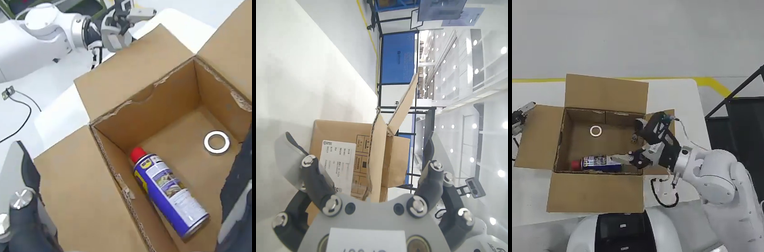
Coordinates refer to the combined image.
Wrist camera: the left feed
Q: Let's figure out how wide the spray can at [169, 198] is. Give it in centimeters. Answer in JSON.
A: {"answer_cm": 6.6}
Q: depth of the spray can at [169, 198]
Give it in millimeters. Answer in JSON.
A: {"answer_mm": 377}
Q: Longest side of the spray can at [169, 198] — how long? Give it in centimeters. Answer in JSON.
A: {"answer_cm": 20.2}
